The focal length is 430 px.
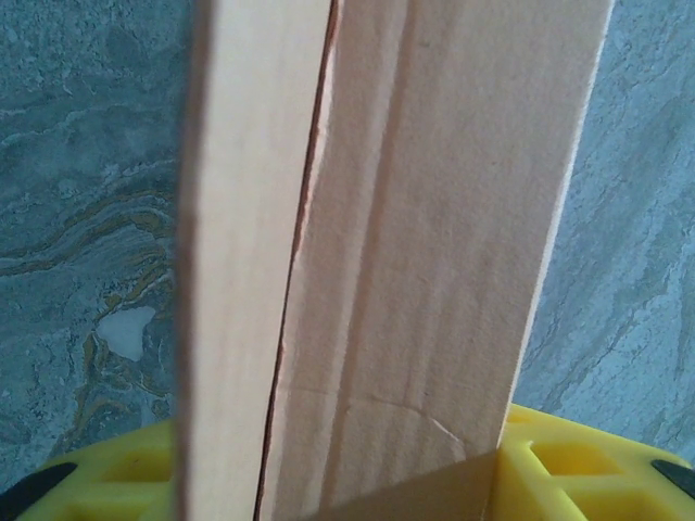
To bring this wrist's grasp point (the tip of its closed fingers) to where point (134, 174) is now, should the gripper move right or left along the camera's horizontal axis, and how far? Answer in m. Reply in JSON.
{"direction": "left", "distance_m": 0.077}

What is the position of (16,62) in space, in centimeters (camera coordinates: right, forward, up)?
(-10.7, 13.5, 6.3)

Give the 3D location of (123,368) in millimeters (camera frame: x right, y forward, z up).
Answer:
(-85, 157, -40)

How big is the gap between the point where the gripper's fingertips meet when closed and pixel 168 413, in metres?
0.10

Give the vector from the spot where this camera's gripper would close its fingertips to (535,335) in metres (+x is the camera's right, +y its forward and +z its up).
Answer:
(0.078, 0.091, 0.003)

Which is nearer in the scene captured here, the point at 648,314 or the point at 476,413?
the point at 476,413

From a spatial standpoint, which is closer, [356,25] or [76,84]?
[356,25]

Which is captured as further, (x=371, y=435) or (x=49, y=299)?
(x=49, y=299)

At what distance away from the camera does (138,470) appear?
0.07 metres

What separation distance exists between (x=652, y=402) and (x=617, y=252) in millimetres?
79

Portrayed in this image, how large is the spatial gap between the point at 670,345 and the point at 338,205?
0.21 meters

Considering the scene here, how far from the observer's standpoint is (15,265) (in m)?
0.14

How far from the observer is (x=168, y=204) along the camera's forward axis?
0.490 ft

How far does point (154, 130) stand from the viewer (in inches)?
5.69

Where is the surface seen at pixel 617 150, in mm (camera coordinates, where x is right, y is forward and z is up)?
(109, 174, 46)

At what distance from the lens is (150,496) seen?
56mm

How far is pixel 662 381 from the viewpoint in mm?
200

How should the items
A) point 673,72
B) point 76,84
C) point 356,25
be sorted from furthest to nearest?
point 673,72 > point 76,84 > point 356,25

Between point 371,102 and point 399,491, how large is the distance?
58mm

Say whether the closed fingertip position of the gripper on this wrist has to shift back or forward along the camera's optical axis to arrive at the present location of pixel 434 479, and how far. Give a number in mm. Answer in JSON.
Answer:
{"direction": "back", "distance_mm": 27}

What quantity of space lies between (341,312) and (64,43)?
141 mm

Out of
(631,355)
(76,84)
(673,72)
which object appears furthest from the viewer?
(631,355)

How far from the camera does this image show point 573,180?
0.17m

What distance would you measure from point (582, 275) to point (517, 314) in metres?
0.14

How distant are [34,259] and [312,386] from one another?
0.14m

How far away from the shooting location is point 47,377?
0.15 meters

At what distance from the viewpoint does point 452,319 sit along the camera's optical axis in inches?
2.37
